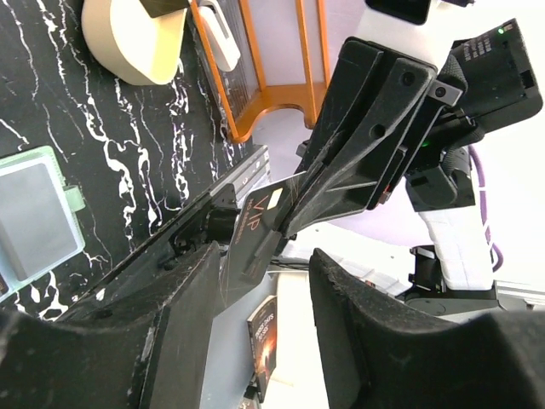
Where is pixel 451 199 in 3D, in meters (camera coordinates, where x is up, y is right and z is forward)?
(0.006, 0.169, 0.302)

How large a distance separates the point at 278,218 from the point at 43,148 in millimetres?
228

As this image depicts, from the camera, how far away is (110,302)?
37.2 cm

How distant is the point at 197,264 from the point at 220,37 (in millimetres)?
470

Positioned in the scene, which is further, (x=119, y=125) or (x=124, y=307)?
(x=119, y=125)

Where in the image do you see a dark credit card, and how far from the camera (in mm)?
(256, 223), 167 mm

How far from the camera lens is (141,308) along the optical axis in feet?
0.253

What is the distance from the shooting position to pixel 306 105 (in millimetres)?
598

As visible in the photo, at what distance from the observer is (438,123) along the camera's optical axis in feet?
0.959

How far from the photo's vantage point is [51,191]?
28.1cm

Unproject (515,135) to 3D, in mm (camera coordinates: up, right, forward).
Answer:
(127, 440, 582)

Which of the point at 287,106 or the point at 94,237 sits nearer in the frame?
the point at 94,237

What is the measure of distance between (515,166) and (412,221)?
21.0 centimetres

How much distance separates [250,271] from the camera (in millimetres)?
185

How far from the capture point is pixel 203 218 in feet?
1.748

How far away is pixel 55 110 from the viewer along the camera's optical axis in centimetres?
29.6

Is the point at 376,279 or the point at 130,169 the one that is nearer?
the point at 130,169
